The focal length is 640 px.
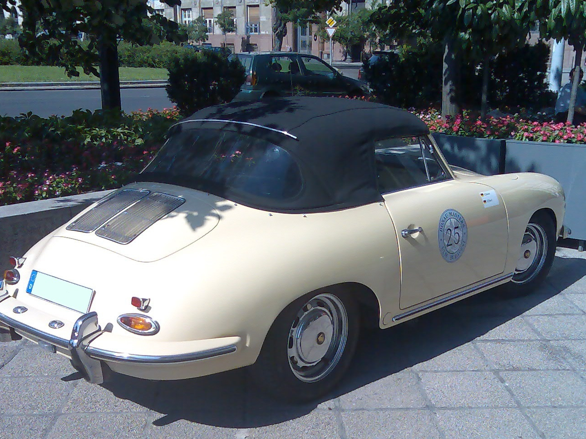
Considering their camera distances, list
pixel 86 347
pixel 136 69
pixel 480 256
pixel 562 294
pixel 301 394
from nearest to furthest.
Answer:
pixel 86 347 → pixel 301 394 → pixel 480 256 → pixel 562 294 → pixel 136 69

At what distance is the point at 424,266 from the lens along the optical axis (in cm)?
389

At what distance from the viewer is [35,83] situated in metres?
26.3

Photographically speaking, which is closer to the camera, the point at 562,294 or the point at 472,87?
the point at 562,294

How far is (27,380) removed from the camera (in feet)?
12.6

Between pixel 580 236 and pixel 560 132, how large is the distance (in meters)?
1.14

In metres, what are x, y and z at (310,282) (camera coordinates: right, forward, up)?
(0.09, 3.27, -0.32)

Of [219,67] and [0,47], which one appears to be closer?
[219,67]

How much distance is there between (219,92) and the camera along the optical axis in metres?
11.1

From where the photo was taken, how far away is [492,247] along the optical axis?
14.4 feet

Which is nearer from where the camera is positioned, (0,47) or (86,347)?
(86,347)

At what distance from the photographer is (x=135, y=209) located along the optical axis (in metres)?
3.60

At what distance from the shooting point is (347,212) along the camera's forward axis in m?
3.64

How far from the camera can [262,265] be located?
10.4 ft

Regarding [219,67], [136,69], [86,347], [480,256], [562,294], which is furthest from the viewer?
[136,69]

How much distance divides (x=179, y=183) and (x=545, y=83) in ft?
35.0

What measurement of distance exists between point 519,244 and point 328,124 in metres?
1.82

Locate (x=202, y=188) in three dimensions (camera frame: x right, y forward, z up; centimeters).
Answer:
(-52, 366, 18)

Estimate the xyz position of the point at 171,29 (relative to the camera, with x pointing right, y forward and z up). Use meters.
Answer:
(-1.09, 5.74, 1.71)

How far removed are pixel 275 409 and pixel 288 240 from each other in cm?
97

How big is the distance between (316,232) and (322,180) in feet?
1.10

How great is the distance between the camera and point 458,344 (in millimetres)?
4365

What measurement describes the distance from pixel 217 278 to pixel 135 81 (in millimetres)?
26651
